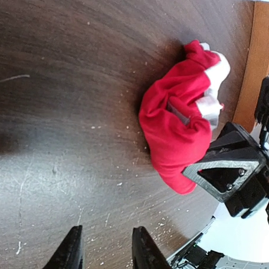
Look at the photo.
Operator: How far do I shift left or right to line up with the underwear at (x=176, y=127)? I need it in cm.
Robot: Right by 4.7 cm.
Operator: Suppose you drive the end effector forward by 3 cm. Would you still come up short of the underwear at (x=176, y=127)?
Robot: Yes.
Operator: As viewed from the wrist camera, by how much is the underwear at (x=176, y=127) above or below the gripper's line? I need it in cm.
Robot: Up by 3.3 cm.
